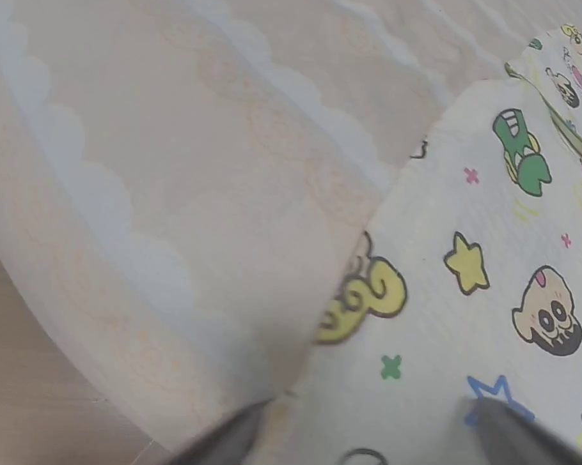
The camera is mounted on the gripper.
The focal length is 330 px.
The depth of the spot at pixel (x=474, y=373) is 9.0 centimetres.
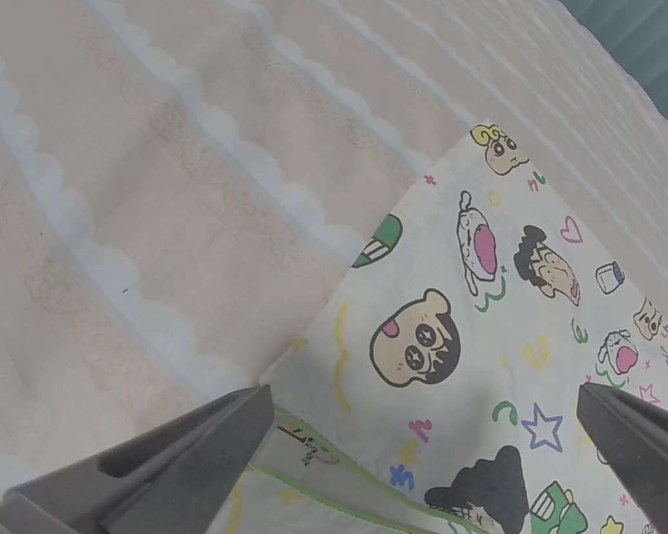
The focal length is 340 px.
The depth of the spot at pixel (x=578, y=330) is 17.7 centimetres.
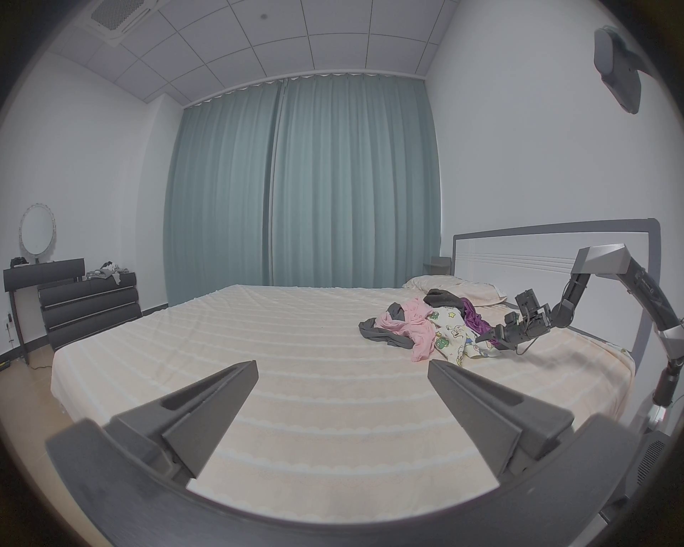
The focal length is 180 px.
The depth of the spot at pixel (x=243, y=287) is 143.6 centimetres.
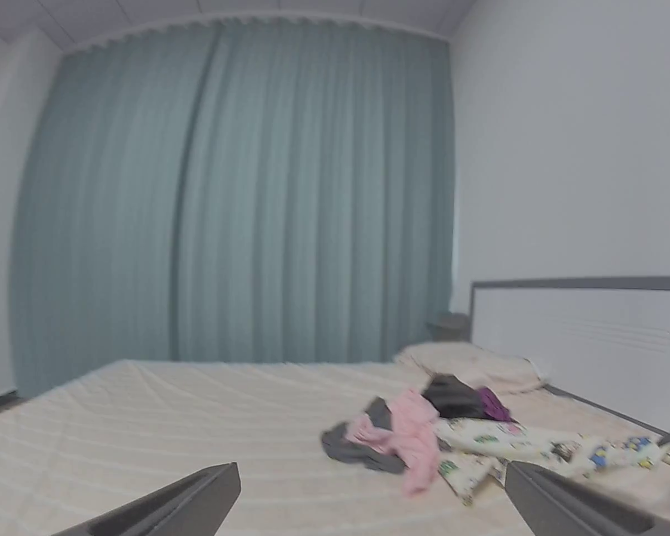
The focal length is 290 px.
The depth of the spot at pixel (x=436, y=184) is 192.1 centimetres.
